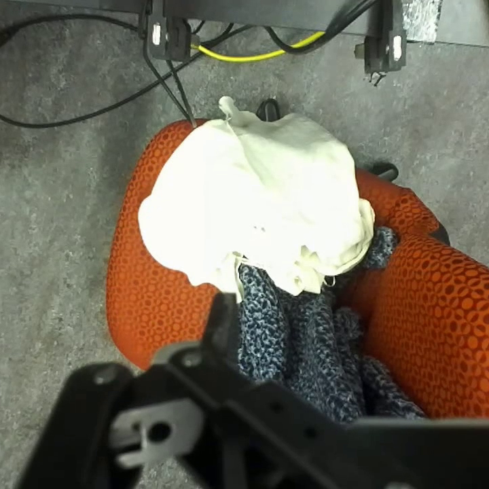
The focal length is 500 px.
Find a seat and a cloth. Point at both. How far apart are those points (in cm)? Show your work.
Seat: pixel (429, 303), depth ≈ 56.8 cm
Cloth: pixel (254, 199), depth ≈ 74.4 cm
Offset in the image plane ≈ 24.7 cm
Depth offset = 74.4 - 56.8 = 17.6 cm
Total distance = sqrt(offset in the image plane^2 + depth offset^2) = sqrt(24.7^2 + 17.6^2) = 30.3 cm
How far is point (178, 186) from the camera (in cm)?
79.7
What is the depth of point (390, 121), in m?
1.289
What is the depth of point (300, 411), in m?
0.091
